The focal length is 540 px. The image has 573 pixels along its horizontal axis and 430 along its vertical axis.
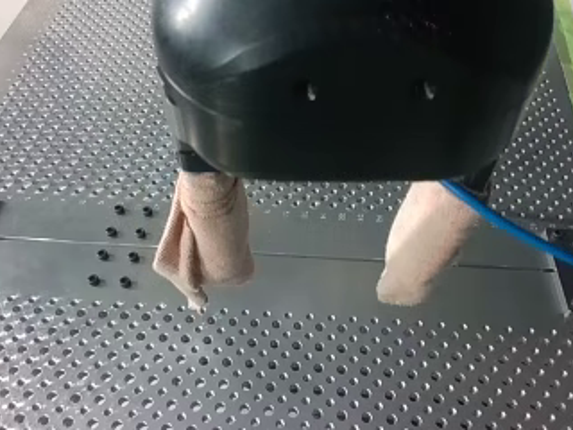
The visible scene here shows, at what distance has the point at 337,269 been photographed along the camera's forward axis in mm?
532

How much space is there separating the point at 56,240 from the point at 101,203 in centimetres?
6.1

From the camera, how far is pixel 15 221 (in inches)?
22.49

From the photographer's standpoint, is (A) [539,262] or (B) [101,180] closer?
(A) [539,262]

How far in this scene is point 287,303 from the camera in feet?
1.663

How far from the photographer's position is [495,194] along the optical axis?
1.957 ft

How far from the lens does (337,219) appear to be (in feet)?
1.886

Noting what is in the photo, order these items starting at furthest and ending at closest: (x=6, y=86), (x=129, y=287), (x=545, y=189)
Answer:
(x=6, y=86), (x=545, y=189), (x=129, y=287)

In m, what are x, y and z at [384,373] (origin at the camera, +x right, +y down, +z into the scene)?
(0.084, 0.136, 0.463)

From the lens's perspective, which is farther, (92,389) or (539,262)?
(539,262)

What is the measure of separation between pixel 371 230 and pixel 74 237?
30.5 cm

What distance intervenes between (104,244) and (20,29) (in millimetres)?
440

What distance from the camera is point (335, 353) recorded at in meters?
0.474

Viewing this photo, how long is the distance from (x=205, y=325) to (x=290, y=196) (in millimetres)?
178

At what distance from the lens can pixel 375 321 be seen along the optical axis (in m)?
0.498

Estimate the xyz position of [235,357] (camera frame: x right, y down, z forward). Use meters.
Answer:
(-0.044, 0.124, 0.471)

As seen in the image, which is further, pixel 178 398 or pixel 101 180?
pixel 101 180

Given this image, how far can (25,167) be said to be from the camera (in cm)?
62.3

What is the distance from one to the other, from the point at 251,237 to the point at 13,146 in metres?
0.315

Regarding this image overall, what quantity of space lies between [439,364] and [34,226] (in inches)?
16.60

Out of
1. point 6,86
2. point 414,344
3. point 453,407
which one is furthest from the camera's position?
point 6,86

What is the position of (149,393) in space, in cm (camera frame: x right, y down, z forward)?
(-11.4, 14.8, 44.9)

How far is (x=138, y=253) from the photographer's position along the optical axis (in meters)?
0.545
